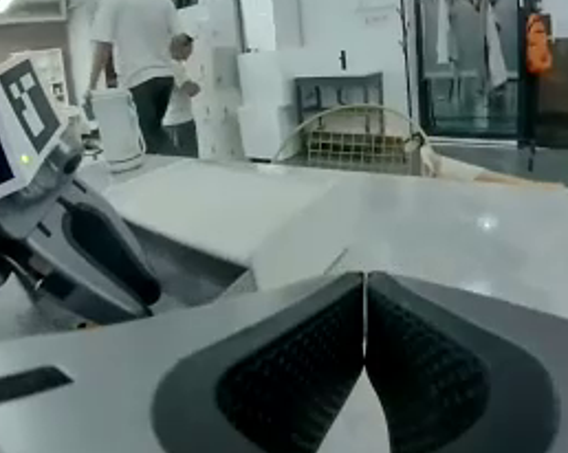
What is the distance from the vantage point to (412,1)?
7.227ft

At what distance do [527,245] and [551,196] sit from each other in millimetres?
128

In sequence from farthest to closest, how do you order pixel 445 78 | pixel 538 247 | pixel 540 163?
pixel 445 78 > pixel 540 163 > pixel 538 247

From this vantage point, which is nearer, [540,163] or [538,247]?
[538,247]

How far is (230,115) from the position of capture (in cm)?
335.3

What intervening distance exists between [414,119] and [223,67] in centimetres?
195.6

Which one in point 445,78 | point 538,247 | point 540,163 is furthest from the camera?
point 445,78

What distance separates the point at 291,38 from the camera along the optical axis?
2.760 metres

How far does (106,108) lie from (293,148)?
2.513 metres

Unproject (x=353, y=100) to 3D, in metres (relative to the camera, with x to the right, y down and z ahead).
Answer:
(0.572, -1.067, 2.668)

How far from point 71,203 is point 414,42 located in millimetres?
2933

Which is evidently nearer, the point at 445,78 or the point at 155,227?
the point at 155,227

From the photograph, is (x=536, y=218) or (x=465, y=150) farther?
(x=465, y=150)

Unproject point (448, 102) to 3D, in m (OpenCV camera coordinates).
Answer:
(1.490, -1.090, 2.646)

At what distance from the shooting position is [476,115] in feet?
8.376

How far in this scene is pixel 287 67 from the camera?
2.705 metres

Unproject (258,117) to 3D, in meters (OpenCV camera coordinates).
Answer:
(-0.260, -0.982, 3.014)

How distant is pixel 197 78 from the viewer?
3.398m

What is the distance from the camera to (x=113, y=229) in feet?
0.875

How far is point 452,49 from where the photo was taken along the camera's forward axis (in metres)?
1.961

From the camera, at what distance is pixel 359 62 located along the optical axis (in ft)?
8.662

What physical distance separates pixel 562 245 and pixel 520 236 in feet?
0.152

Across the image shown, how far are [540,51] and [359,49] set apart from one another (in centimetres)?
153.6
